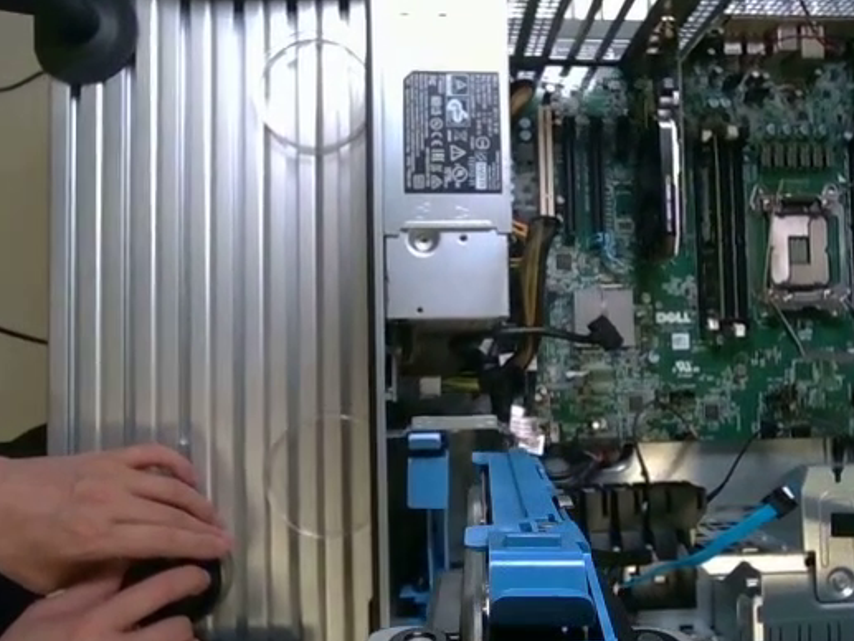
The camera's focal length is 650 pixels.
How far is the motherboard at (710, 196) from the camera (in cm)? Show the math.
Physical span ≈ 29.4 cm
Endpoints: (700, 58), (730, 440)
Span in the image = √((730 - 700)² + (440 - 58)²) = 383 px
Depth = focal length × physical span / span in the image = 650 × 29.4 / 383 = 49.9 cm
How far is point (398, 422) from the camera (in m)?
0.36
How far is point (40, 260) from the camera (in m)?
1.31
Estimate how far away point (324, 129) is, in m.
0.50
